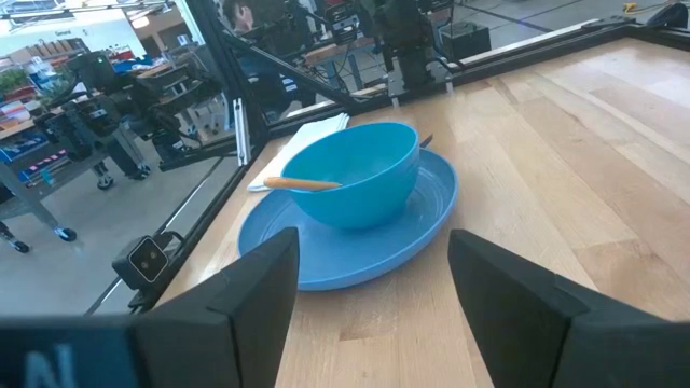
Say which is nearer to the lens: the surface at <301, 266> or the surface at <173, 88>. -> The surface at <301, 266> is closer.
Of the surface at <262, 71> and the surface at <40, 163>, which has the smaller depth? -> Should be the surface at <262, 71>.
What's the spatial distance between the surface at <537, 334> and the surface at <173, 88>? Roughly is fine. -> 94 cm
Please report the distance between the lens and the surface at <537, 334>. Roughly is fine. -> Roughly 6 cm from the viewpoint.
